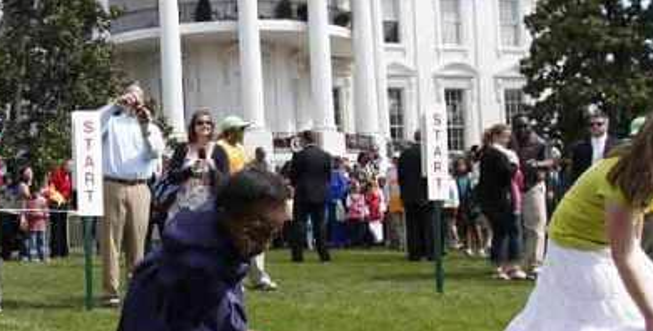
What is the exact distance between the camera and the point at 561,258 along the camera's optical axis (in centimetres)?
532

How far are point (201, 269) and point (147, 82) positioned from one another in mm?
35255

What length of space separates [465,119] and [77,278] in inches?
1376

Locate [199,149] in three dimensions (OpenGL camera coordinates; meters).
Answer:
(-1.11, 0.14, -10.58)

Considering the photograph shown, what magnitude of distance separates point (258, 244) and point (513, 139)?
11.2 meters

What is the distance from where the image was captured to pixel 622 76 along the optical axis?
36212 mm

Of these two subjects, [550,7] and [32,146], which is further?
[550,7]

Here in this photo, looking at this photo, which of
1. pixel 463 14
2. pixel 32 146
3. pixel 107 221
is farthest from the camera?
pixel 463 14

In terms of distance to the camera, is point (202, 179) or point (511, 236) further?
point (511, 236)

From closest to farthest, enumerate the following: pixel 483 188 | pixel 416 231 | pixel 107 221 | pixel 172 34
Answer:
pixel 107 221, pixel 483 188, pixel 416 231, pixel 172 34

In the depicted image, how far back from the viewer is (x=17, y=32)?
28.0 metres

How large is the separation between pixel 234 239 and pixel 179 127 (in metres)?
31.8

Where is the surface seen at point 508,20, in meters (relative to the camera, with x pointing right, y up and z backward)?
(7.26, 5.77, -48.83)

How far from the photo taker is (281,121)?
130 feet

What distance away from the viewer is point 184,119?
37668 mm

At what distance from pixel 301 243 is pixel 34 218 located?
5.28 metres

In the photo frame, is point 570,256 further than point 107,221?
No

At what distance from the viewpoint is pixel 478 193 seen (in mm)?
13605

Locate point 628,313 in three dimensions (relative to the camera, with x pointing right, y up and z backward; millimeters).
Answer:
(1261, -617, -5105)

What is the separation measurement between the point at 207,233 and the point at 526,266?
30.7 feet

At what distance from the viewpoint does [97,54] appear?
93.0ft

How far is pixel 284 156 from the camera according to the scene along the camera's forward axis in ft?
119

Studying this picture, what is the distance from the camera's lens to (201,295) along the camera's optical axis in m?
4.22
